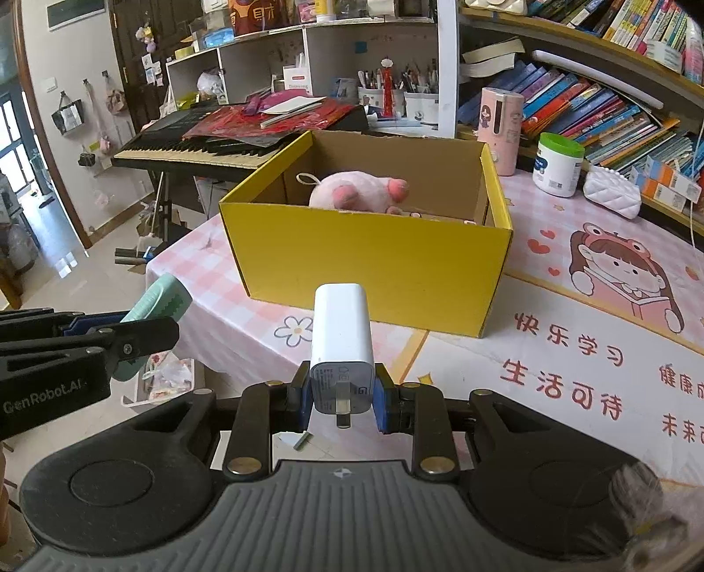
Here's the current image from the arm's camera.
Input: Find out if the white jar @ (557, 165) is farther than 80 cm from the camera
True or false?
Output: False
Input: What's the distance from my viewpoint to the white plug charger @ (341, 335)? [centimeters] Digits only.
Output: 13.2
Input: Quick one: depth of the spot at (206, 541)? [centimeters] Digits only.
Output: 3.6
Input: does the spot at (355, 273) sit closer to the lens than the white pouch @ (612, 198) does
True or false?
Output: True
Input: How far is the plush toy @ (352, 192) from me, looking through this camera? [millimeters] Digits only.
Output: 255
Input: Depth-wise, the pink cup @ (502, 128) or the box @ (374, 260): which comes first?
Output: box
